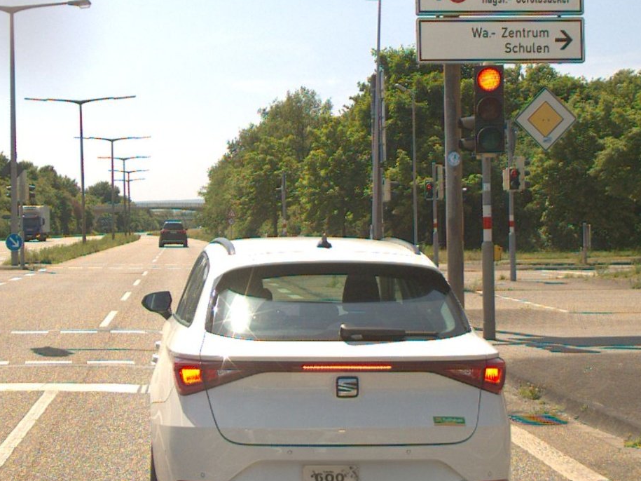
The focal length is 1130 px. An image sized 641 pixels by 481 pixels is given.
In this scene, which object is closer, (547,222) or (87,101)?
(547,222)

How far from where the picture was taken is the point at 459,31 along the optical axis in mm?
17195

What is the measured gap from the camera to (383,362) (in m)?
4.80

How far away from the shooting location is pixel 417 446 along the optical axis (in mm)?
4783

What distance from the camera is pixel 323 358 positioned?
4800 mm

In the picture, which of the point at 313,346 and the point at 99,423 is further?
the point at 99,423

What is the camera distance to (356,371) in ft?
15.8

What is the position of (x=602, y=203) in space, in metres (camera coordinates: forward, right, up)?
(57.58, 13.89, 1.74)

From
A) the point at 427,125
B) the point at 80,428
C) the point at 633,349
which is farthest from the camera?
the point at 427,125

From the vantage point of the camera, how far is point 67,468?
6.95 meters

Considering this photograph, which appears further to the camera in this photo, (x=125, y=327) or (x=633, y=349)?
(x=125, y=327)

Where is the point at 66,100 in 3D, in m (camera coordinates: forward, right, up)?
(68.67, -15.64, 8.20)

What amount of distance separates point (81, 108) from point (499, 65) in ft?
186

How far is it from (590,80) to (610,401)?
61.7 m

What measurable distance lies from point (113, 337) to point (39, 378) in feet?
13.4

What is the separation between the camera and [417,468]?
4765 mm

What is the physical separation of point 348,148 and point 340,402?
60206mm

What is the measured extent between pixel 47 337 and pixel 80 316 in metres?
3.56

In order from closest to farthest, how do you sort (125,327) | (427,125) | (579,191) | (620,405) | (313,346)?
(313,346), (620,405), (125,327), (579,191), (427,125)

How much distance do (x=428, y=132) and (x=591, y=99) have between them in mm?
11846

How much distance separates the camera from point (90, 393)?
33.7 feet

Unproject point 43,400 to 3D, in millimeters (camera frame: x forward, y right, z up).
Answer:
(9744, -2424, -1339)

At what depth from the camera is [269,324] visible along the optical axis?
491 centimetres
